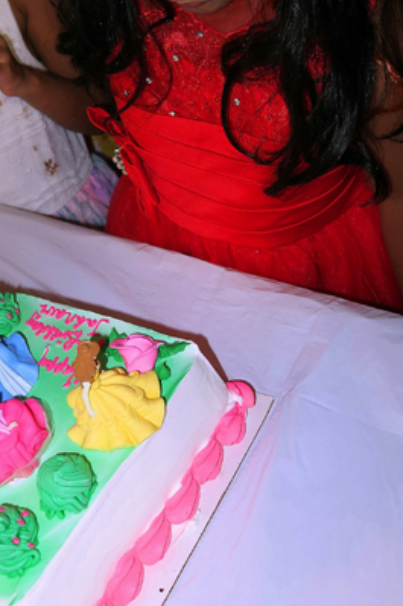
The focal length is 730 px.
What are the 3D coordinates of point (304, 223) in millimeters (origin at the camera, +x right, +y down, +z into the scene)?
(143, -112, 1011)

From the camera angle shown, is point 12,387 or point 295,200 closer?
point 12,387

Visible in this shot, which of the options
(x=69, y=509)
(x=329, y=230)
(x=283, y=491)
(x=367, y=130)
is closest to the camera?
(x=69, y=509)

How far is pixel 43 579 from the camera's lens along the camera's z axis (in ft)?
1.89

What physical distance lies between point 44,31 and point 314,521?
96cm

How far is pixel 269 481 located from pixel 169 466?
0.35ft

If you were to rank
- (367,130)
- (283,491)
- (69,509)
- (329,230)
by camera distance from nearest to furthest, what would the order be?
(69,509) → (283,491) → (367,130) → (329,230)

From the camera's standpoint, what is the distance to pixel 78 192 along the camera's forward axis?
1.35m

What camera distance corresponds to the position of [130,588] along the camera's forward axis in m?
0.66

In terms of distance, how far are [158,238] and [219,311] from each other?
0.99ft

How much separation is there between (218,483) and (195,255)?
0.47 meters

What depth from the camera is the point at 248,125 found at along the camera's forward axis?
92 centimetres

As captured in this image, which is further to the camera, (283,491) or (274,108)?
(274,108)

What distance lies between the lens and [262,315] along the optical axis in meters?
0.88

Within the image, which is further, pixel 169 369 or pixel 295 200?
pixel 295 200

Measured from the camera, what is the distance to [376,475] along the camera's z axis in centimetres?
72

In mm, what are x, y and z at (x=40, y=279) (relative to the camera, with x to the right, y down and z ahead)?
(-222, -33, 991)

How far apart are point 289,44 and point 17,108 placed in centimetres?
63

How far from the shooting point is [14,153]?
124 cm

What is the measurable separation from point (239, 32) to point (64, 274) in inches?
15.5

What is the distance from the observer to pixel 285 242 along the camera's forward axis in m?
1.04

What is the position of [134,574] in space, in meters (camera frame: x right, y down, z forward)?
(-0.06, 0.24, 0.67)

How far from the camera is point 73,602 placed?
2.03 ft
